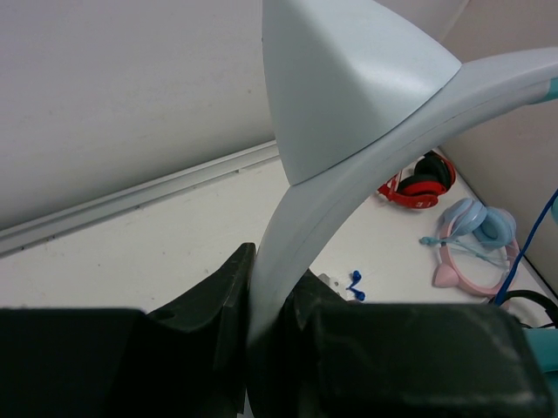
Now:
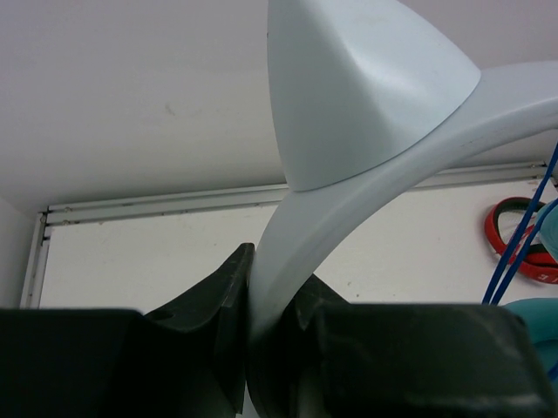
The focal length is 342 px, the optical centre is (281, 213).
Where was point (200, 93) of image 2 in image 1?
[17, 95]
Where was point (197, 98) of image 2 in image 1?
[15, 102]
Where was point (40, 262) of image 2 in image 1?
out of view
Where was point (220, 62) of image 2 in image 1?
[28, 51]
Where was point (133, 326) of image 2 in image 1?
on the gripper
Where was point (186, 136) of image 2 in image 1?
[18, 150]
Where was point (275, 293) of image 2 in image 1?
moved
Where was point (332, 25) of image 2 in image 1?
moved
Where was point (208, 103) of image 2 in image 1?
[33, 105]
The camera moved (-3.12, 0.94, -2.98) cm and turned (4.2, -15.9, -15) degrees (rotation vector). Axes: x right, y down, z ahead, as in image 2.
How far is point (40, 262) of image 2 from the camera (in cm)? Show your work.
Match in image 1: out of view, so can't triangulate
Depth ≈ 63.0 cm
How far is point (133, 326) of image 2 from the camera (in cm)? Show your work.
Match in image 1: it moves with the camera, so can't triangulate
Depth ≈ 3.7 cm
